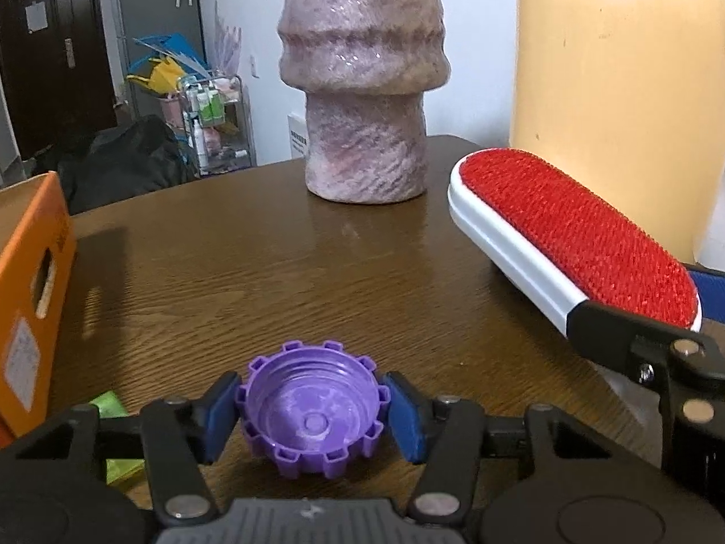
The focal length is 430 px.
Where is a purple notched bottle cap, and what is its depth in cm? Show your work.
Pixel: (314, 413)
Endpoints: (242, 408), (385, 410)
Apparent size = √((385 − 242)² + (410 − 408)²) = 143 px
True size ≈ 4.8 cm
Depth = focal length × true size ÷ apparent size = 430 × 4.8 ÷ 143 = 14.4 cm
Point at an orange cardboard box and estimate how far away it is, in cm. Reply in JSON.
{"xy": [31, 285], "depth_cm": 19.5}
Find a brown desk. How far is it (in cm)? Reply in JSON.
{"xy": [259, 268], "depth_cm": 27.9}
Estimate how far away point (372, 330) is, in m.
0.22
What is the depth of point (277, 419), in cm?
14.4
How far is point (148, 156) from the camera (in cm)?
123.9
